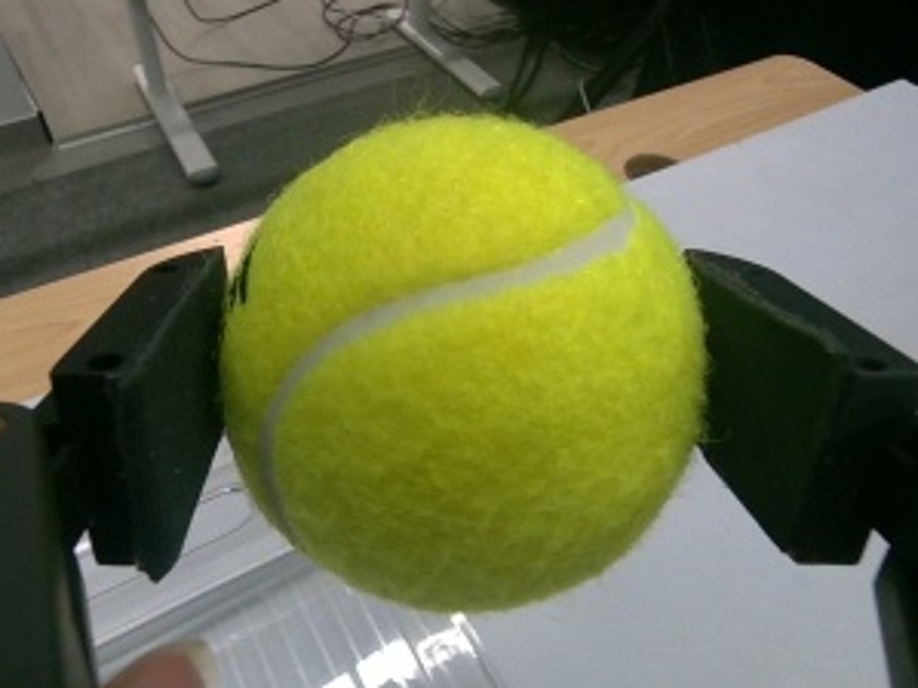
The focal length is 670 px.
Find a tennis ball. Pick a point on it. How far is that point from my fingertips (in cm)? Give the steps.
Where the fingertips would meet: pixel (437, 324), depth ≈ 10.8 cm
Tennis ball: pixel (465, 360), depth ≈ 7.6 cm
Ahead = object depth − fingertip depth = 7.6 − 10.8 = -3.2 cm
Right of the fingertips ≈ 0.2 cm
Down from the fingertips ≈ 0.5 cm
Distance = √(ahead² + right² + down²) = √((-3.2)² + 0.2² + 0.5²) = 3.2 cm
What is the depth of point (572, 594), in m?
0.260
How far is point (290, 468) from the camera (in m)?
0.085
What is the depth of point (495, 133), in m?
0.091
